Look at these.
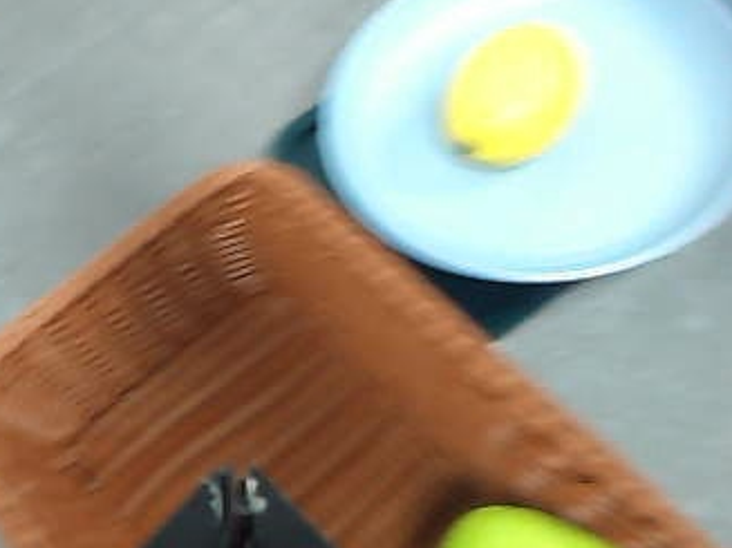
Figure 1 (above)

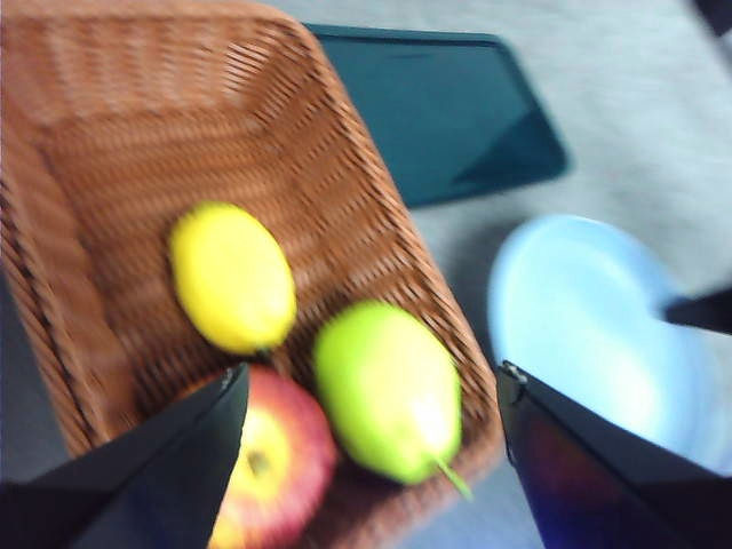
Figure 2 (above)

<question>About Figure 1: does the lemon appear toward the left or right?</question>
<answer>right</answer>
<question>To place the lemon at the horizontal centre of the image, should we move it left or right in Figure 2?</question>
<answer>right</answer>
